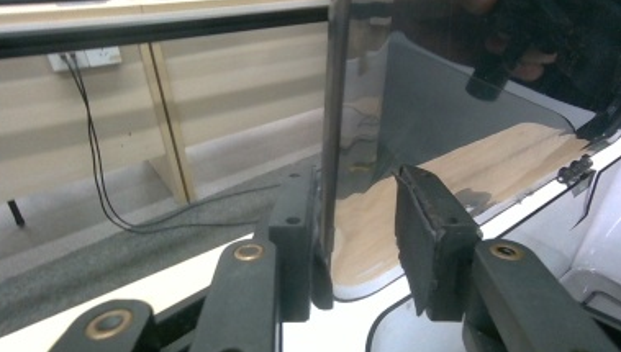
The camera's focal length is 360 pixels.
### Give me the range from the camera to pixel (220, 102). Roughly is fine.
Approximately 134 centimetres.

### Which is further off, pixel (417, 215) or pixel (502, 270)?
Probably pixel (417, 215).

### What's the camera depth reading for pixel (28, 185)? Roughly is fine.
I'd estimate 108 centimetres.

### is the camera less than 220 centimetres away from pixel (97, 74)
Yes

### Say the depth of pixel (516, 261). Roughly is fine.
Pixel (516, 261) sits about 7 centimetres away.

